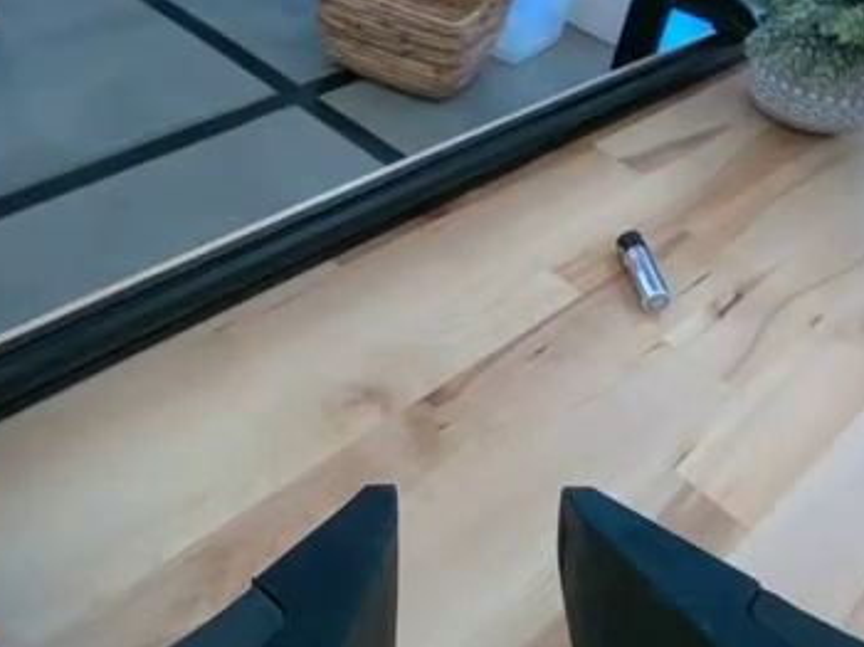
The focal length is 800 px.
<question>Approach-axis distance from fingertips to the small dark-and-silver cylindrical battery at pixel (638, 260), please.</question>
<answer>0.305 meters</answer>
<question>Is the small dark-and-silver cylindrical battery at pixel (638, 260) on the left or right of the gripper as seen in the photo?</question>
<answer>Right</answer>
